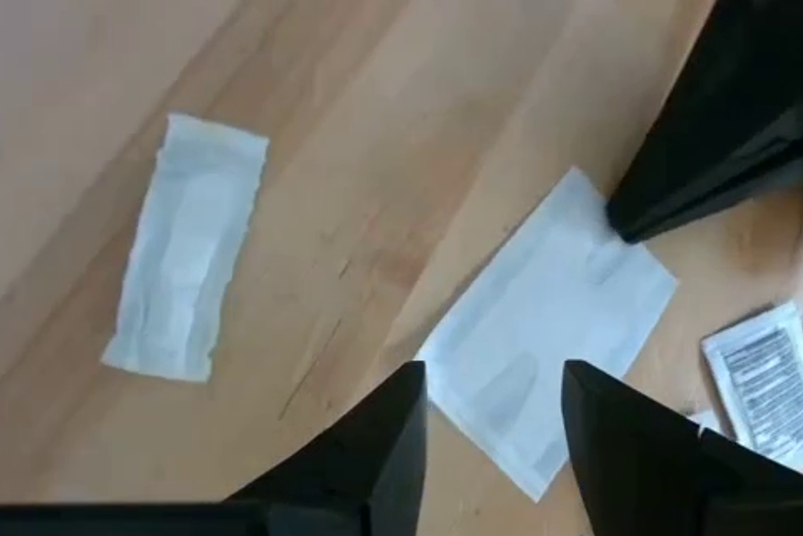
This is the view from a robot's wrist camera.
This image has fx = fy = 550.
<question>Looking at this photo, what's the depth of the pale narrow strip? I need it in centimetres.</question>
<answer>about 12.1 cm</answer>
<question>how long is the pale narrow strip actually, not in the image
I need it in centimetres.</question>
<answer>about 6.0 cm</answer>
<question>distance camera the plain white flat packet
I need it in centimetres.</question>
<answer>about 16.0 cm</answer>
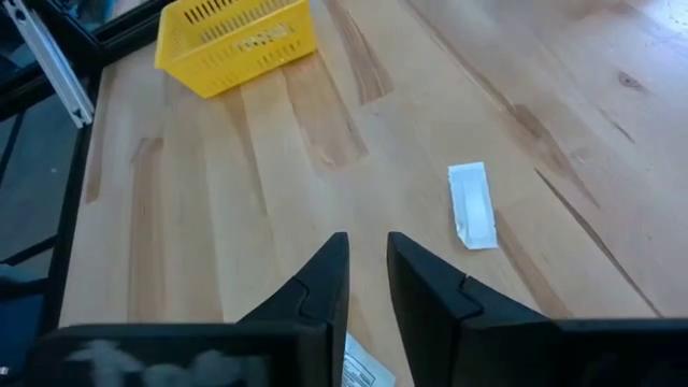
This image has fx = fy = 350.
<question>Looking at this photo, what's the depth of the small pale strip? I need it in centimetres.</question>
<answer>about 21.5 cm</answer>
